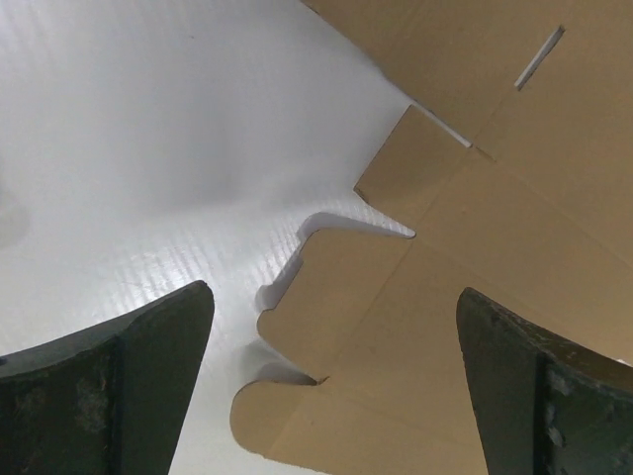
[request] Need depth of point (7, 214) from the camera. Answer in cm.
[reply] Approximately 17.6 centimeters.
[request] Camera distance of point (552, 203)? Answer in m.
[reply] Close to 0.202 meters.
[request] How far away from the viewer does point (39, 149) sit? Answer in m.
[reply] About 0.168 meters.
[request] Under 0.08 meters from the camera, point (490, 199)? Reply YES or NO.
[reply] NO
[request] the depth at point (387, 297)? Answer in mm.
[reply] The camera is 210 millimeters from point (387, 297).
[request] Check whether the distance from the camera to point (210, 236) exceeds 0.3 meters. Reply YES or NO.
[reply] NO
